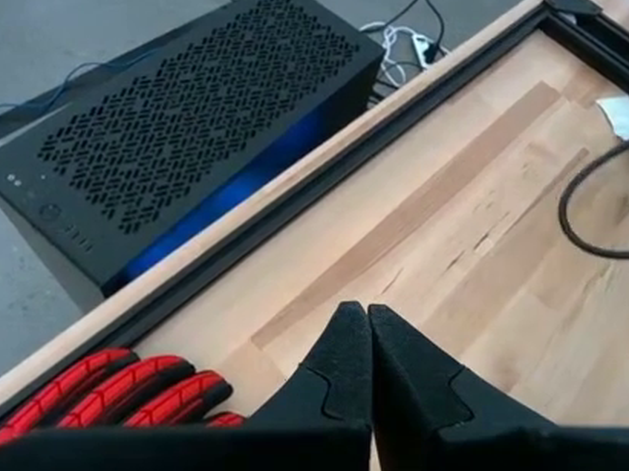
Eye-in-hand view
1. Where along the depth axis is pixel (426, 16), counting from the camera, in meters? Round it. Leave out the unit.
1.79
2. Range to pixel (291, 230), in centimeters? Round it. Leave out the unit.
44
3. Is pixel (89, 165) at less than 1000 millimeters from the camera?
yes
